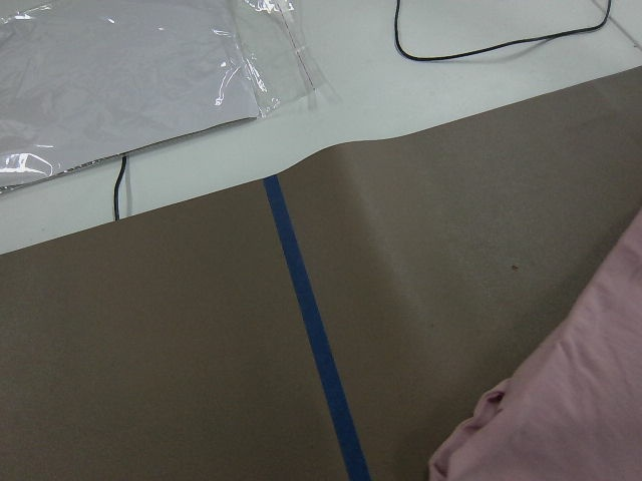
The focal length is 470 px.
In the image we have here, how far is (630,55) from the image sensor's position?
0.482 metres

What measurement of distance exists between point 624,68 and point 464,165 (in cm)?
30.0

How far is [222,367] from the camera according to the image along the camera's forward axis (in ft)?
0.854

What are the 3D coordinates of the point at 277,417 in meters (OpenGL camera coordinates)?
(-0.023, -0.091, -0.244)

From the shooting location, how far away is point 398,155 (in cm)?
31.8

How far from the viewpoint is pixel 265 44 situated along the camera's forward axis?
547 millimetres

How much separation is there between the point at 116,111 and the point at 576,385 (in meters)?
0.499

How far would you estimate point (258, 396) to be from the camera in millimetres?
250

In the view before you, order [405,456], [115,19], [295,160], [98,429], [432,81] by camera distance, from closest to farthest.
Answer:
[405,456]
[98,429]
[295,160]
[432,81]
[115,19]

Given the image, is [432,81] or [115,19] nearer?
[432,81]

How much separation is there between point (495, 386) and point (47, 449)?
0.239 m

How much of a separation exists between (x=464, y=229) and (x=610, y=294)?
0.280ft

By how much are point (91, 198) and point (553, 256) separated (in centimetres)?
41.2

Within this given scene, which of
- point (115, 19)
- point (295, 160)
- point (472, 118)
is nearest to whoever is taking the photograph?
point (472, 118)

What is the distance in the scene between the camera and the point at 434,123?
1.519ft

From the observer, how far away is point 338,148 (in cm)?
32.5

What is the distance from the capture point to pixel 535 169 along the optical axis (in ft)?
0.989

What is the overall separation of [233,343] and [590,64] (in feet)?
1.517

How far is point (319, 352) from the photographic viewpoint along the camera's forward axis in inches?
10.17

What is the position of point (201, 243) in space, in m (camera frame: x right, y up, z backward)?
(-0.078, 0.000, -0.301)

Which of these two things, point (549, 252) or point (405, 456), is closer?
point (405, 456)

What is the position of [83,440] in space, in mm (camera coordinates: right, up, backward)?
(-127, -106, -249)

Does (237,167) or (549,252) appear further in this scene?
(237,167)
